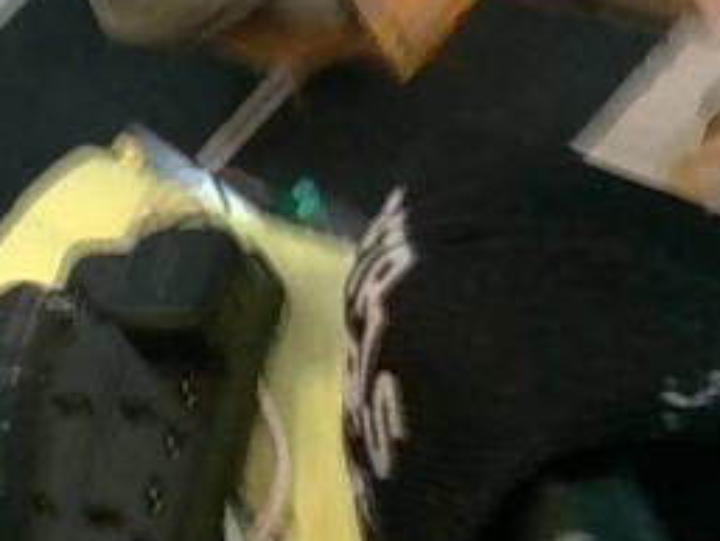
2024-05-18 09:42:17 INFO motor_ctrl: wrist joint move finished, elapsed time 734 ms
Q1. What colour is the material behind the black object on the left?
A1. Pale yellow.

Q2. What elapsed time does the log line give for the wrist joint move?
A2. 734 ms

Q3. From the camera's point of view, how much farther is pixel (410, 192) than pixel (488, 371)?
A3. Depth difference is 3.3 cm.

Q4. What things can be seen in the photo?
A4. There is a black object at the lower left, some yellow material, dark fabric with pale markings, and blurry orange and whitish items along the top.

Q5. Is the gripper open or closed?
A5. It isn't clear from this photo whether the gripper is open or closed.

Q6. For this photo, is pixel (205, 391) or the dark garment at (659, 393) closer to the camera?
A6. Closer: the dark garment at (659, 393)

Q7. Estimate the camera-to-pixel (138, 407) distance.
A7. 41.8 cm.

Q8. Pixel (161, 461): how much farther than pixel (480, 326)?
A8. By about 30.9 cm.

